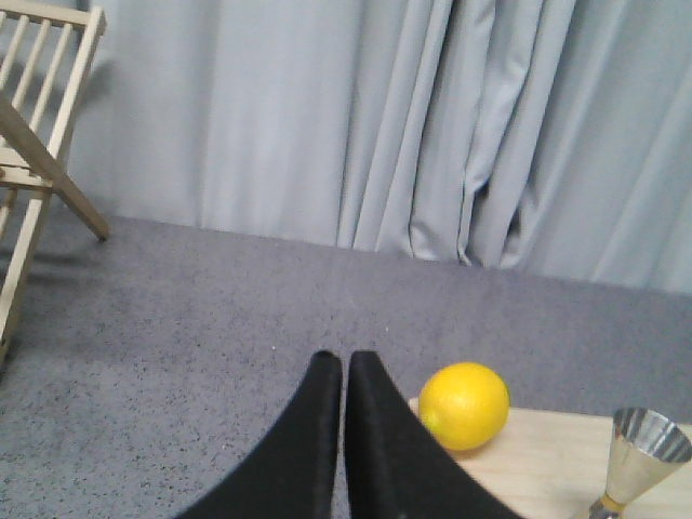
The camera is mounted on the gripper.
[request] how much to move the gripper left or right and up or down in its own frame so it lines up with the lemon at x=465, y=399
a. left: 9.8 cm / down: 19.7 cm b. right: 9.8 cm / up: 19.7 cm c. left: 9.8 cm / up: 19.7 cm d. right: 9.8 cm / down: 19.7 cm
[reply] d
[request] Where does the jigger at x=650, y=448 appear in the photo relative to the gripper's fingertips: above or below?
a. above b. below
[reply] b
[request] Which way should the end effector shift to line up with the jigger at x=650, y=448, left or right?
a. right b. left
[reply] a
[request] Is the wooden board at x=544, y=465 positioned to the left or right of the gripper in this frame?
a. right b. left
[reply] a
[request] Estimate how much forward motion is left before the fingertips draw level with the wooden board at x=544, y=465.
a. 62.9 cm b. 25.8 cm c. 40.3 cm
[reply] b
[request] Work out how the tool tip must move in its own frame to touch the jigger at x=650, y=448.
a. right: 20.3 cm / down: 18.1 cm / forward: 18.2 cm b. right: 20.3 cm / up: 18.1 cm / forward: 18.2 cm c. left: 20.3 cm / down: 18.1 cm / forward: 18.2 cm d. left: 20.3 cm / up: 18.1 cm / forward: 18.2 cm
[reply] a
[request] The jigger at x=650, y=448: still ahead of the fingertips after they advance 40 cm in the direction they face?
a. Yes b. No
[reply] b
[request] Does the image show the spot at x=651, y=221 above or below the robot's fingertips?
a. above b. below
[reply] a
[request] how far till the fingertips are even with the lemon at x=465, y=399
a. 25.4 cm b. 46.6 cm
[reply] a
